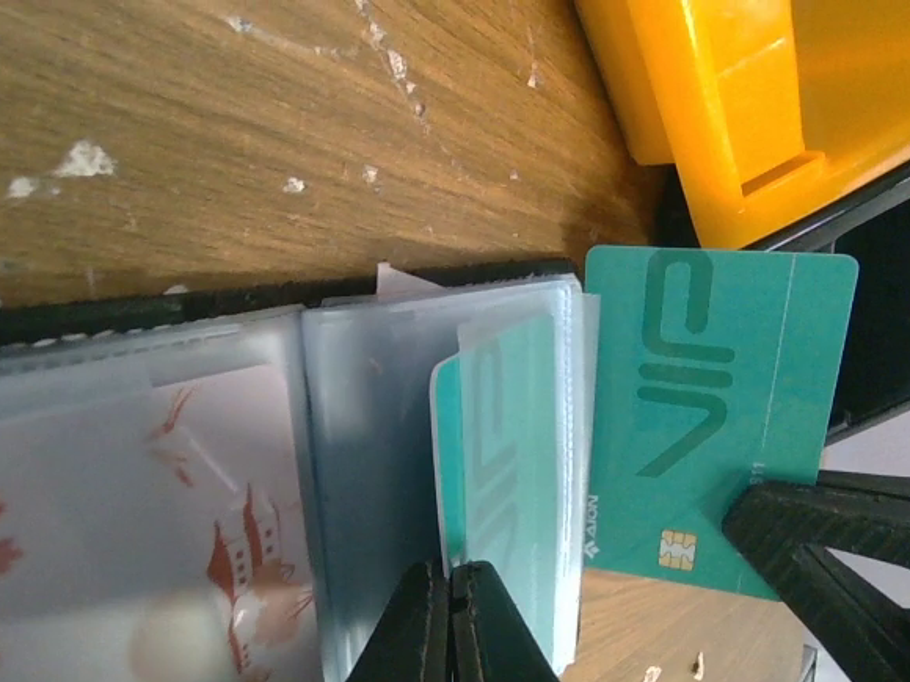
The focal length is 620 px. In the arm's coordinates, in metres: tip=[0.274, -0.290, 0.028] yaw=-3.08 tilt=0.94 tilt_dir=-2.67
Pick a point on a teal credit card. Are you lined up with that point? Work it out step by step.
Teal credit card: pixel (724, 341)
Where the gripper would land if lowered vertically: (367, 572)
Offset right in the picture ≈ 0.069 m
Offset up in the picture ≈ 0.038 m
Picture right, in the arm's axes = (cos(yaw), sin(yaw)) = (cos(-3.08), sin(-3.08)) = (-0.998, -0.062)
Picture up, in the arm's axes = (-sin(yaw), cos(yaw)) = (0.062, -0.998)
Move = offset right * picture right + offset up * picture up = 0.069 * (-0.998, -0.062) + 0.038 * (0.062, -0.998) = (-0.067, -0.042) m
Goal = tip + move = (0.274, -0.290) + (-0.067, -0.042) = (0.207, -0.332) m
Length of the move = sqrt((-0.067)^2 + (-0.042)^2) = 0.079 m
Lined up (within 0.02 m)? 0.079 >= 0.02, so no
